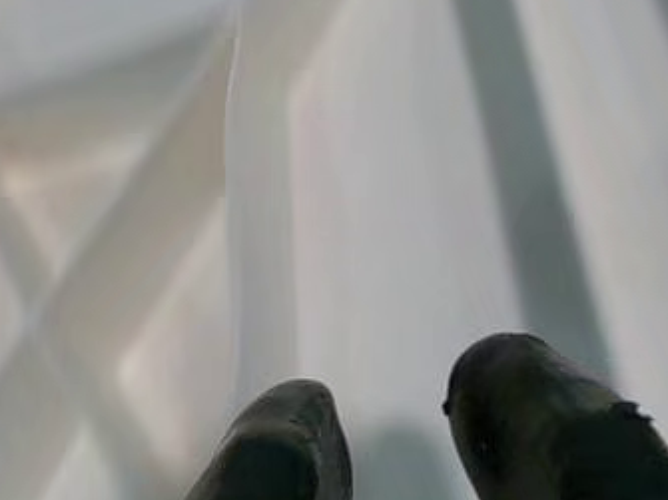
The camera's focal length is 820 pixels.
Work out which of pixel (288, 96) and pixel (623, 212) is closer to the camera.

pixel (623, 212)

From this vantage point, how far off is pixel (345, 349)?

153 mm

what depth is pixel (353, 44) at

198 mm

